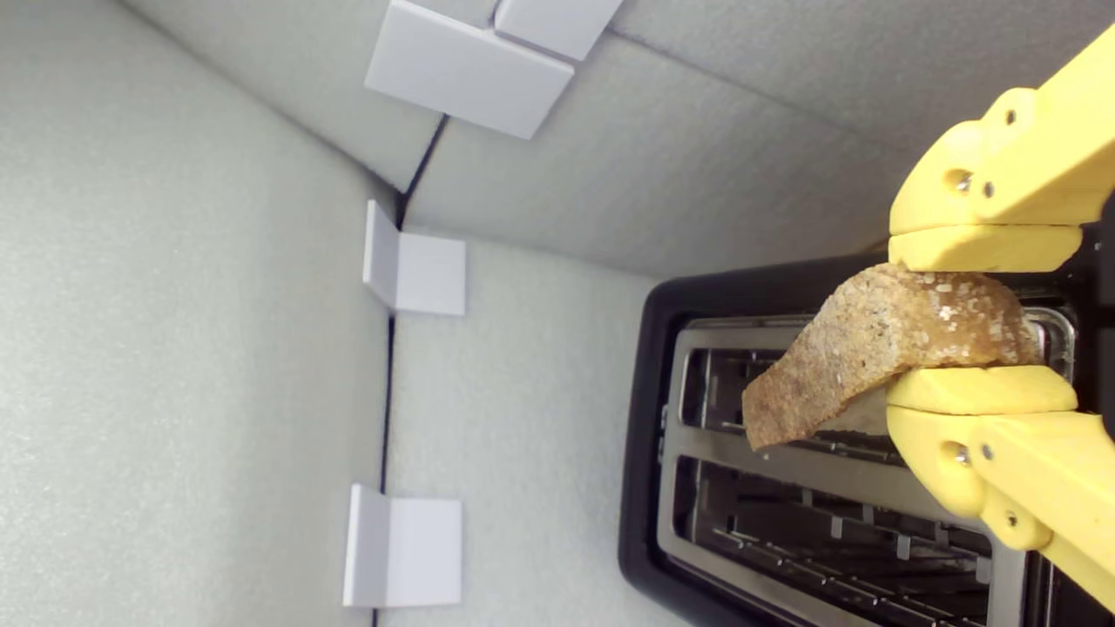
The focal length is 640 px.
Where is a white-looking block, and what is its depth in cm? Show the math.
Pixel: (447, 66)
Edges: (377, 41), (553, 103)
Apparent size = sqrt((553 - 377)**2 + (103 - 41)**2) = 187 px
Real size ~ 12.0 cm
Depth = focal length * real size / apparent size = 640 * 12.0 / 187 = 41.1 cm
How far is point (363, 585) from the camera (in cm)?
42.1
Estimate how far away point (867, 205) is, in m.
0.578
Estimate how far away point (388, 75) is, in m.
0.416
